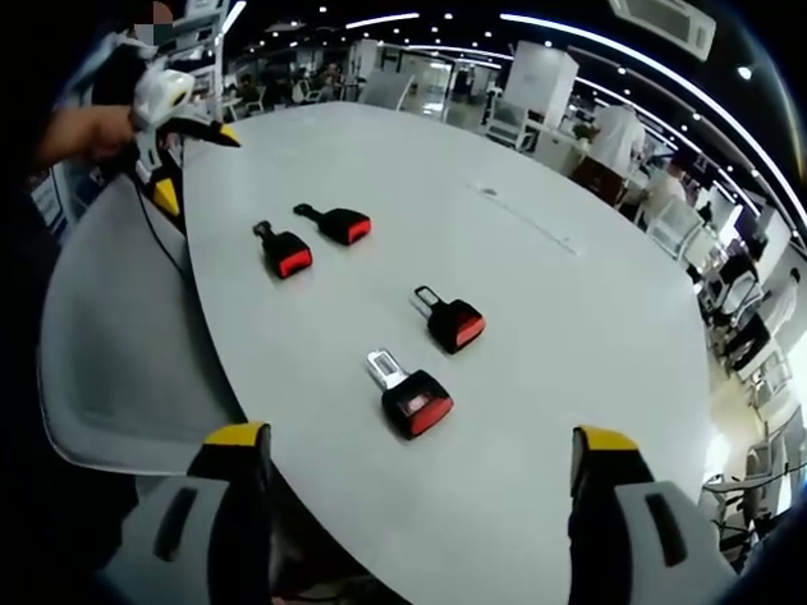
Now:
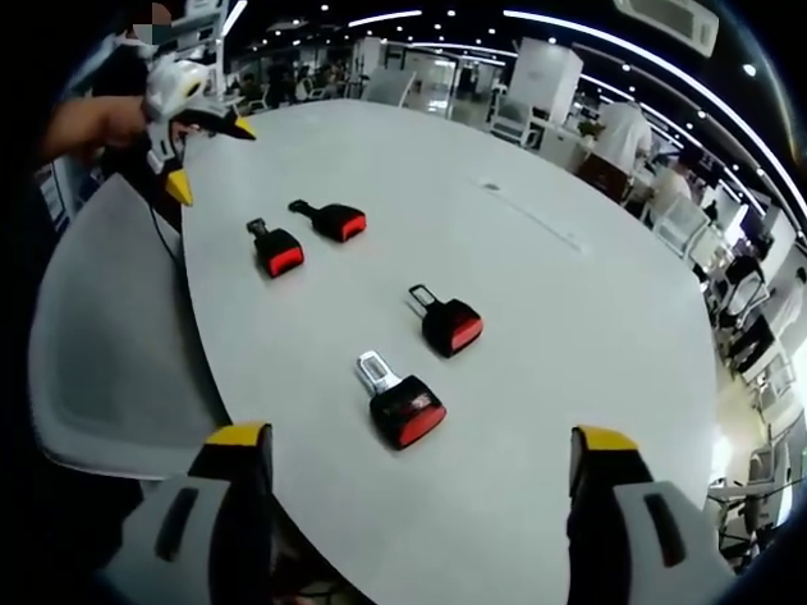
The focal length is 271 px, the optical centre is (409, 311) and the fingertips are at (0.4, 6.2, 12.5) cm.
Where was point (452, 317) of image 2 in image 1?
[455, 316]
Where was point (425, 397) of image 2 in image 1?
[434, 389]
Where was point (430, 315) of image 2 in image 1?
[434, 314]
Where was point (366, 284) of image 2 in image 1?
[373, 285]
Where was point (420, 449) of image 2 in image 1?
[429, 440]
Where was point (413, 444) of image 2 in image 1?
[423, 434]
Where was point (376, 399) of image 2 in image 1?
[387, 393]
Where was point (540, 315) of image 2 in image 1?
[537, 314]
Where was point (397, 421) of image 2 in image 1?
[408, 413]
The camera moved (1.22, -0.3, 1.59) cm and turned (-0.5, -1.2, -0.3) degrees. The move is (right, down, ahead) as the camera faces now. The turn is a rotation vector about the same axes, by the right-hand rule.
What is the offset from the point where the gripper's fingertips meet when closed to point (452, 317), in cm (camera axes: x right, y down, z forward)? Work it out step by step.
Match in image 1: (455, 316)
Lens distortion: small
Without the rotation = (455, 316) rotated by (0.5, 1.2, 0.3) degrees = (461, 314)
Disparity in x = 461 − 452 = 9 px, too small to triangulate
Estimated depth ≈ 25.5 cm
Right of the camera = (x − centre x) × depth / focal length = (452 − 409) × 25.5 / 271 = 4.0 cm
Down from the camera = (y − centre y) × depth / focal length = (317 − 311) × 25.5 / 271 = 0.6 cm
Offset = (right, down, depth) − fingertips = (4.0, 0.6, 25.5) − (0.4, 6.2, 12.5) = (3.6, -5.6, 13.0) cm
Between the fingers? no
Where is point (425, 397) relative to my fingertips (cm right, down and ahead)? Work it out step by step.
Match in image 1: (434, 389)
Lens distortion: small
Without the rotation = (434, 389) rotated by (0.5, 1.2, 0.3) degrees = (439, 387)
Disparity in x = 439 − 425 = 14 px
Pixels from centre = 439 − 409 = 30 px
Depth = (focal length × move right − pixels from centre × move ahead) / disparity = (271 × 1.22 − 30 × 1.59) / 14 = (330.62 − 47.7) / 14 = 282.92 / 14 = 20.2 cm
Right of the camera ≈ 1.2 cm
Down from the camera ≈ 6.6 cm
Offset = (right, down, depth) − fingertips = (1.2, 6.6, 20.2) − (0.4, 6.2, 12.5) = (0.8, 0.4, 7.7) cm
Between the fingers? no
